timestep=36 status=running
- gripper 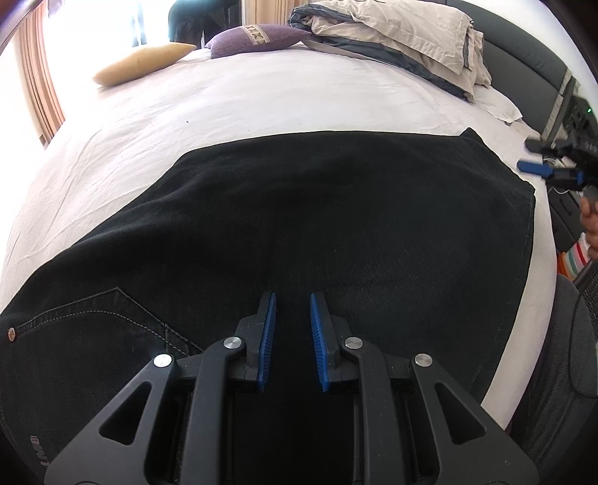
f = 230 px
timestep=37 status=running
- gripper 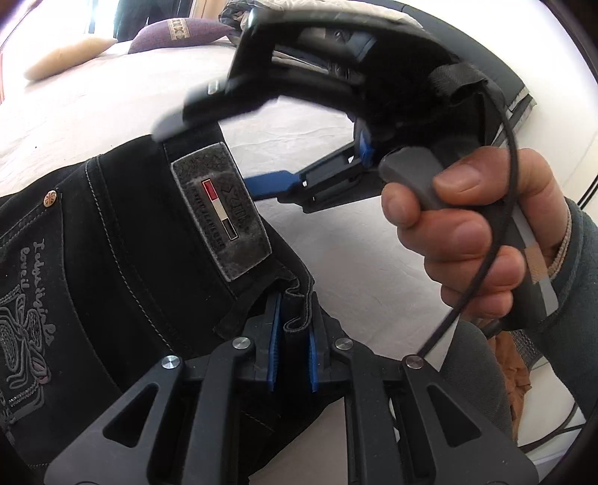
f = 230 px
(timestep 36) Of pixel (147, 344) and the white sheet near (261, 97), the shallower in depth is pixel (147, 344).
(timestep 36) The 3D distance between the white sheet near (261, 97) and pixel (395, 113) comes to 224 millimetres.
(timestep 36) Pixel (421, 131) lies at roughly 281 millimetres from the camera.
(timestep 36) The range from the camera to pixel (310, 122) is 254 millimetres.
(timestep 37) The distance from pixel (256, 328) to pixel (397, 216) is 71 millimetres.
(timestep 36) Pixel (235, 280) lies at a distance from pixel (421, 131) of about 337 millimetres.
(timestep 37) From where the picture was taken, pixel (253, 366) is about 64 millimetres away.
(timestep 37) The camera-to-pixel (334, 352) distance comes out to 69 millimetres.
